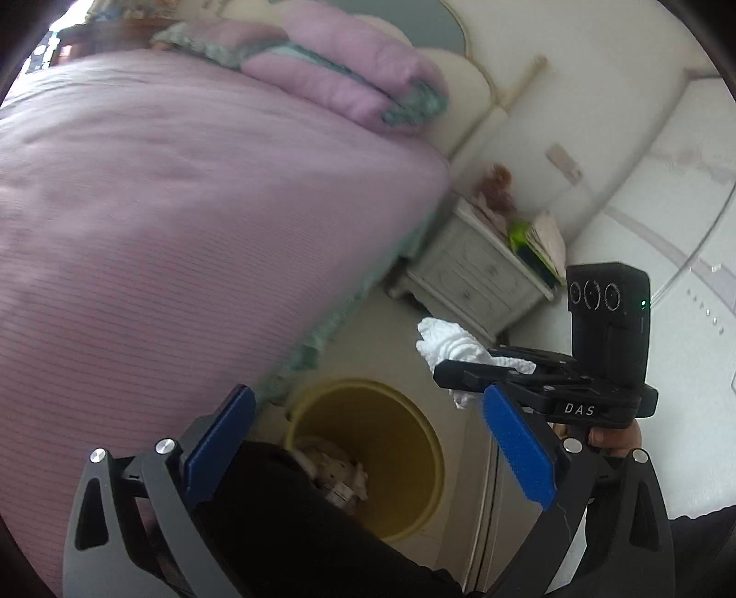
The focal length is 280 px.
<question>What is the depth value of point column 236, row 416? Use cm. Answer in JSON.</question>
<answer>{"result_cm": 8}</answer>
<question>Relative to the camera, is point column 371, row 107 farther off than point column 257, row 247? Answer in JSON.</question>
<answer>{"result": true}</answer>
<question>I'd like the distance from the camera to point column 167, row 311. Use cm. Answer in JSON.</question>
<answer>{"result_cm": 11}</answer>
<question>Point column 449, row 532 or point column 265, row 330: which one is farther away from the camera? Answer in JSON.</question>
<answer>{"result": "point column 449, row 532"}</answer>
